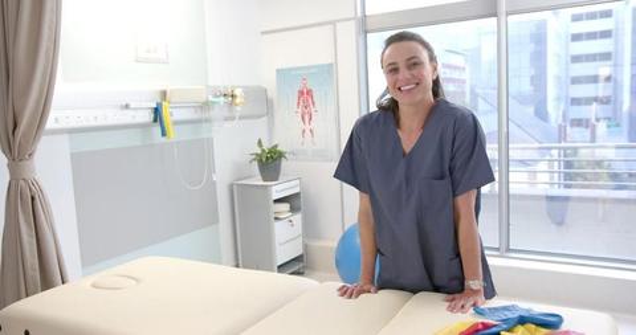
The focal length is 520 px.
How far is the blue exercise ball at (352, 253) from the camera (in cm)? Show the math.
Opposite edges: (356, 222), (356, 283)
Physical span ≈ 33.1 cm
Span in pixels = 283 − 222 = 61 px
Distance = focal length × physical span ÷ span in pixels = 520 × 33.1 ÷ 61 = 282.2 cm
